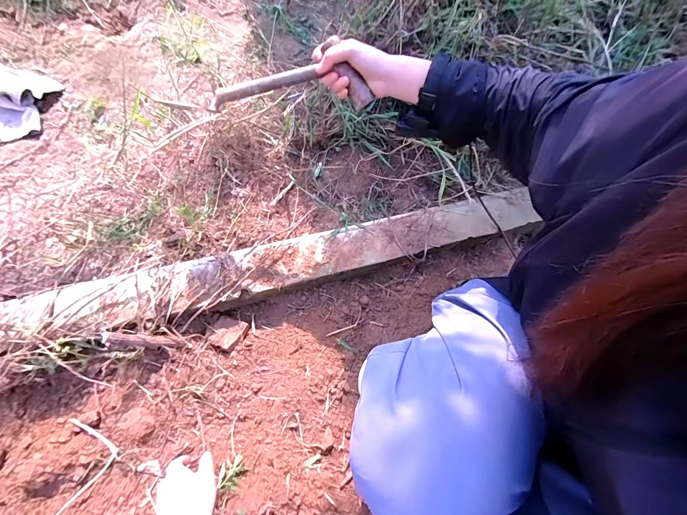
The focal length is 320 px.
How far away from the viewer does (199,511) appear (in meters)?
0.34

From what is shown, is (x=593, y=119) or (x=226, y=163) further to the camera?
(x=226, y=163)

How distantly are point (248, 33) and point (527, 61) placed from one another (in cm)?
80.0

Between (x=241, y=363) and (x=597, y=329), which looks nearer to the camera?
(x=597, y=329)

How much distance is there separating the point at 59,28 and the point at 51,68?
6.96 inches

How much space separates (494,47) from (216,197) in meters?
0.69

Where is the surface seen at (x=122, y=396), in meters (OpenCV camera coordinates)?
(-0.385, 0.243, 0.562)

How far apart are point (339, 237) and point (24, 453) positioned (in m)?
0.63

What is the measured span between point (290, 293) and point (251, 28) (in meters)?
0.84

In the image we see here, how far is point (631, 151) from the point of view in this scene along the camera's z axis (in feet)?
0.73

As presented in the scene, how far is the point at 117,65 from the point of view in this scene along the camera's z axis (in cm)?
91.7

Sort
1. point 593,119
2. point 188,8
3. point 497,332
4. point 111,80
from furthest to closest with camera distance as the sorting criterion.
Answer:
point 188,8
point 111,80
point 497,332
point 593,119

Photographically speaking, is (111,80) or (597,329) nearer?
(597,329)

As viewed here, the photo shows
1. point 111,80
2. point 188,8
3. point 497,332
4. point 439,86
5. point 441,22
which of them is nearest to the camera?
point 497,332

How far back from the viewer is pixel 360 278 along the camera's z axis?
0.69 meters

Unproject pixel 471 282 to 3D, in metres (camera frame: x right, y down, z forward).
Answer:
(0.206, 0.040, 0.520)

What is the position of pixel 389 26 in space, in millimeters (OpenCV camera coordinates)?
(102, -507, 710)

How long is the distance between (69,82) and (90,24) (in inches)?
9.93

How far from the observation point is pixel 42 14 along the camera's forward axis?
0.97m

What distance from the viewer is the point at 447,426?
0.23 m

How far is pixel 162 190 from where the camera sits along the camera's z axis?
0.76m

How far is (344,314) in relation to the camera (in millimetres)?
657

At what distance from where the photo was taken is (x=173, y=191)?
75.8cm
